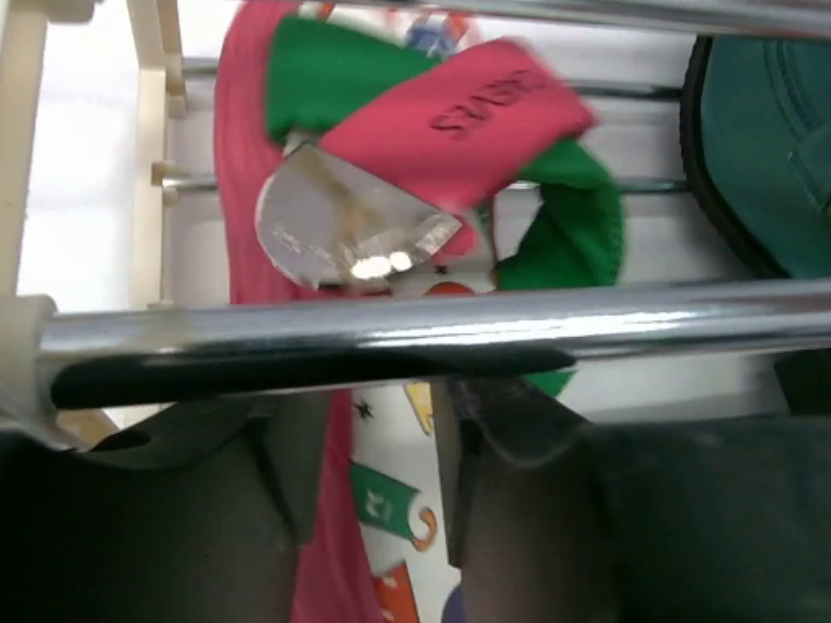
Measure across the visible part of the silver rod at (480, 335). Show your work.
Actual size ~ 1.1 cm
Edges: (478, 296), (483, 375)
Size in the image = sqrt((483 - 478)**2 + (375 - 296)**2) = 79 px
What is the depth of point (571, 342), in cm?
8.7
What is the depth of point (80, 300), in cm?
24.4
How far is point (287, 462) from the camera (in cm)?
9.6
